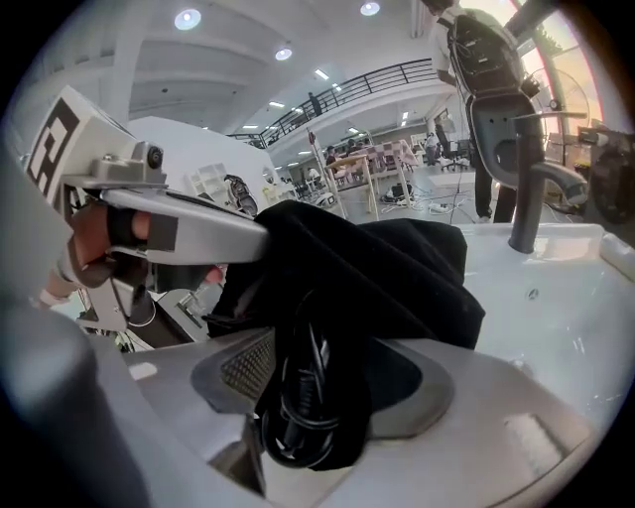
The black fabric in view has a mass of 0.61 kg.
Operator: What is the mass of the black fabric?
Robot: 0.61 kg
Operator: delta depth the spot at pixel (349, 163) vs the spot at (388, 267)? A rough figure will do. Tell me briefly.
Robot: By about 1.1 meters.
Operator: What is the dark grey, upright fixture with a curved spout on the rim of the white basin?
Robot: A faucet
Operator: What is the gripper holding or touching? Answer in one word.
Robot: Cloth
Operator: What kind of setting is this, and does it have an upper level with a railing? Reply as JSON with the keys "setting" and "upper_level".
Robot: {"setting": "large indoor workspace", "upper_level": true}
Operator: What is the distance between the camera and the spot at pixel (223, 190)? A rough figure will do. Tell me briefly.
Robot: It's 3.0 meters away.
